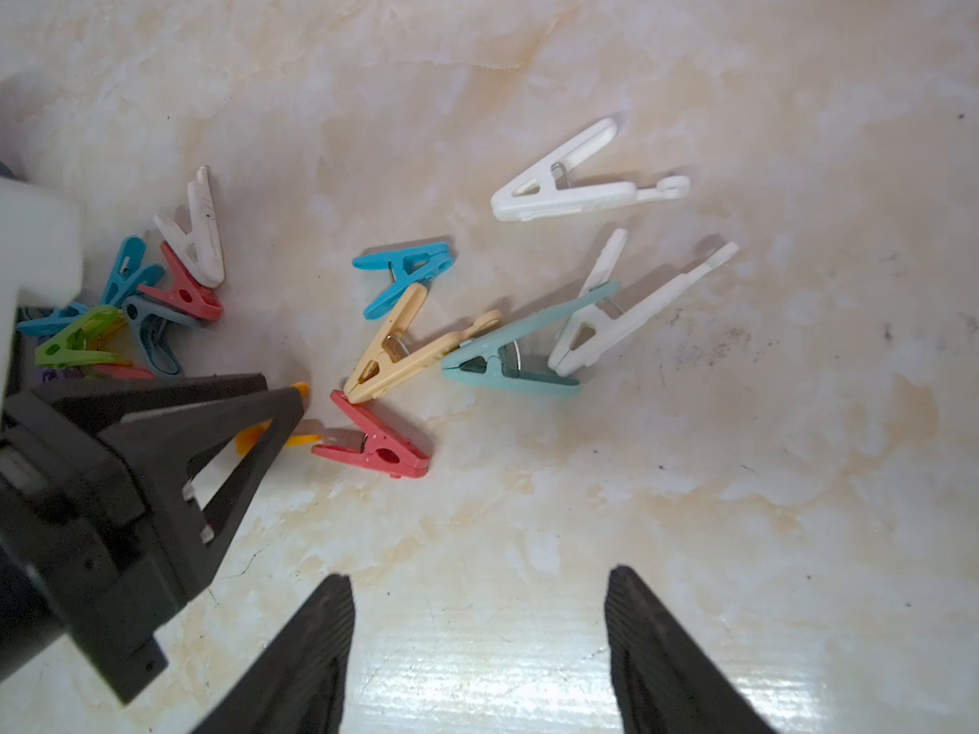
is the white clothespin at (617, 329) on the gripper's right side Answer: yep
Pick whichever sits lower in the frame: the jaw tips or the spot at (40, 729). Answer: the spot at (40, 729)
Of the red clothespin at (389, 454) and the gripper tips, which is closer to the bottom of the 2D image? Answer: the gripper tips
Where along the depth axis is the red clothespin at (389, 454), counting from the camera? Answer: 19.8 cm
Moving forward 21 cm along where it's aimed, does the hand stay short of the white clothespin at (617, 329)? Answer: nope
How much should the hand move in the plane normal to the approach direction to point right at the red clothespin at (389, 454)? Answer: left by 4.4 cm, down by 3.8 cm
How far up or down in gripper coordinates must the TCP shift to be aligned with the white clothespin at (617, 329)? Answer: up by 2.1 cm
